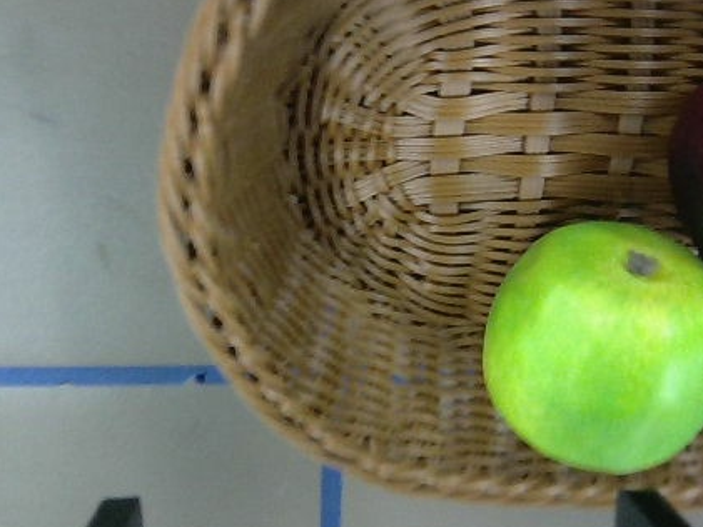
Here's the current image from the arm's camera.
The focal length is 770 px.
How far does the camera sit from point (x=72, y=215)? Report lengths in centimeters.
29.7

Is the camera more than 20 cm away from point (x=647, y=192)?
yes

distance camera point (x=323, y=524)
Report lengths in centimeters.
37.6

